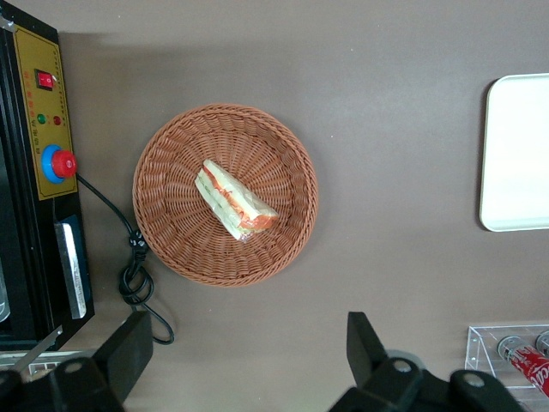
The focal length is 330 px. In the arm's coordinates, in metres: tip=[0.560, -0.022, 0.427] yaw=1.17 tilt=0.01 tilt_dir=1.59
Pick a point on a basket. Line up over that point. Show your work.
Basket: at (171, 232)
Spot straight below the gripper: (265, 207)
Gap right in the image ≈ -0.162 m
Gap up in the image ≈ -0.048 m
Image right, in the arm's axes = (cos(yaw), sin(yaw)) = (cos(1.17), sin(1.17)) = (0.390, 0.921)
Image up, in the arm's axes = (-sin(yaw), cos(yaw)) = (-0.921, 0.390)
Move = gap right × image right + gap up × image up = -0.162 × (0.390, 0.921) + (-0.048) × (-0.921, 0.390) = (-0.019, -0.168) m
Target = tip + move = (0.560, -0.022) + (-0.019, -0.168) = (0.541, -0.190) m
Length of the move = √((-0.019)² + (-0.168)²) = 0.169 m
Already lined up (within 0.02 m)? 0.169 ≥ 0.02, so no
